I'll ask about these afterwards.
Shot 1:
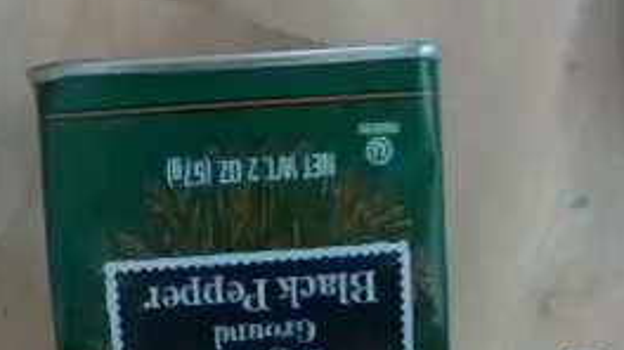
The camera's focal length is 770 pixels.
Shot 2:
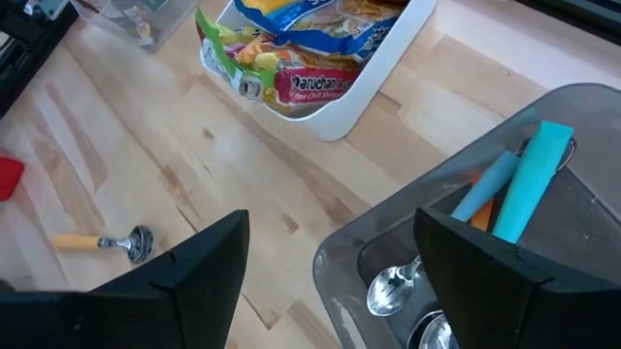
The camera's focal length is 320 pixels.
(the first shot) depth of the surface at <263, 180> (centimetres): 10.7
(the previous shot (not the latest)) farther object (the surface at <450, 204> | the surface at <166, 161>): surface at <450, 204>
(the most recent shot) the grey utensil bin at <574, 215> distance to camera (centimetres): 22.0
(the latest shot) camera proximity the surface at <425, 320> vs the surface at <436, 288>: surface at <436, 288>
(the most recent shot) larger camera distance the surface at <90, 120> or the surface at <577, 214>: surface at <90, 120>
